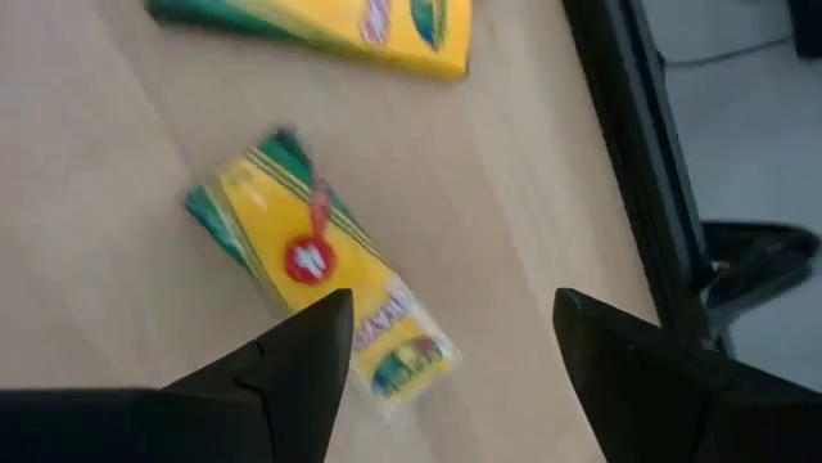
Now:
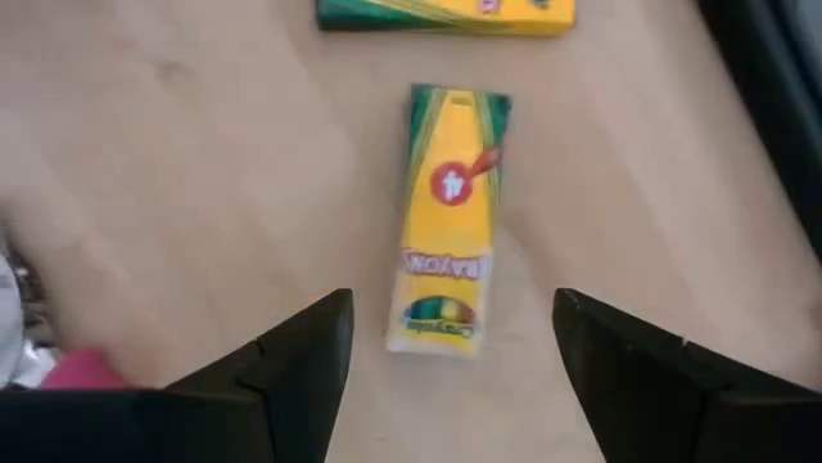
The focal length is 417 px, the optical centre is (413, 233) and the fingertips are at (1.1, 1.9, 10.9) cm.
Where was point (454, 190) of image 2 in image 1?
[317, 264]
